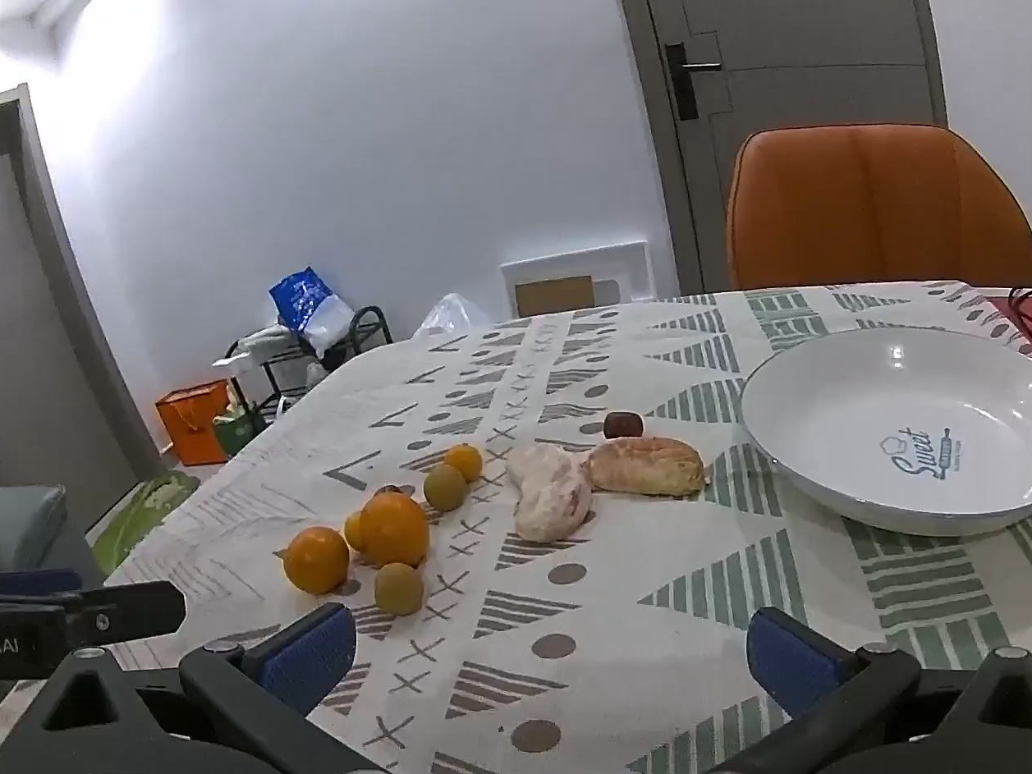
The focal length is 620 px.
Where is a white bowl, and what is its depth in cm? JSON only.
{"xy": [906, 430], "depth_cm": 32.2}
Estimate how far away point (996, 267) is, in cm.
66.5
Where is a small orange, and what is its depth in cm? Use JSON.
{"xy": [464, 456], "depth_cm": 38.9}
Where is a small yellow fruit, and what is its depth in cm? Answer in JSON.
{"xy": [400, 589], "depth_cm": 29.3}
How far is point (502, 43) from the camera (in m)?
1.49
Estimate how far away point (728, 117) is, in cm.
147.8
